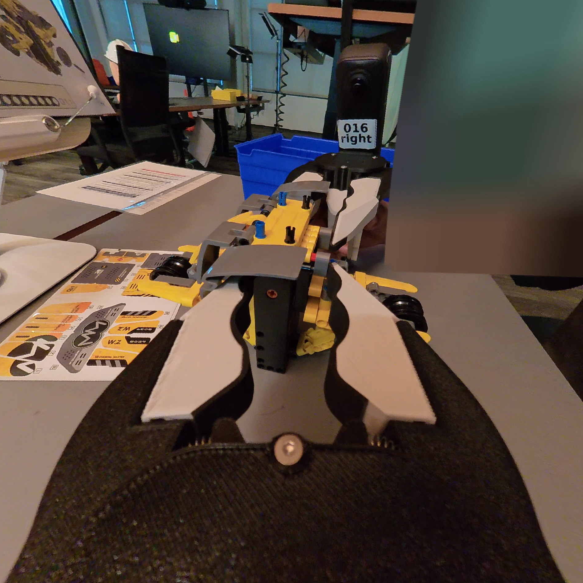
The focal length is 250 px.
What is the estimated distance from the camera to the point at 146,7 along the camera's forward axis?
4.326 meters

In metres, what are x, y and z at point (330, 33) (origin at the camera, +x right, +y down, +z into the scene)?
(0.205, -1.322, 1.276)

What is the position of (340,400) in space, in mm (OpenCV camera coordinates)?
(14, 31, 71)

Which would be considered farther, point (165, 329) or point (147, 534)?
point (165, 329)

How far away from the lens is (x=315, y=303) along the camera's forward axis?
15.7cm

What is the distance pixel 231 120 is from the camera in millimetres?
4683

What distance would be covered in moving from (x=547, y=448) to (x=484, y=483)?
8.04 inches

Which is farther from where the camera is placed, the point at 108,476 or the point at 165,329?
the point at 165,329

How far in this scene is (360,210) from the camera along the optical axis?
0.610 ft

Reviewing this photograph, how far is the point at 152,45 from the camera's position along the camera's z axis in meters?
4.617

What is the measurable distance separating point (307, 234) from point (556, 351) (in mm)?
317

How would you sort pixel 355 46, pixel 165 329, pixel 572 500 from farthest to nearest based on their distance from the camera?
pixel 355 46 > pixel 572 500 > pixel 165 329

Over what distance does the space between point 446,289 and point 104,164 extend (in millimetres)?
2979

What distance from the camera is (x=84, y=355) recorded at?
8.06 inches

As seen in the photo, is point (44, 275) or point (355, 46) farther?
point (44, 275)

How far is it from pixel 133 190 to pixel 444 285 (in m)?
0.578

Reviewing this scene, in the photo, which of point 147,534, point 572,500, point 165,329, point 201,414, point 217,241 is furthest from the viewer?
point 572,500

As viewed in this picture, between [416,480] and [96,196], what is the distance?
23.54 inches

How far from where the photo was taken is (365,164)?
0.789ft

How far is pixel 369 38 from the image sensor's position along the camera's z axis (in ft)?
4.397

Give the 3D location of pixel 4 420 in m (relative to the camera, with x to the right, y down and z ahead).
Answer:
(-0.187, 0.085, 0.163)

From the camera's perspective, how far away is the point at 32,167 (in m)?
2.775

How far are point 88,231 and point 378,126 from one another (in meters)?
0.402
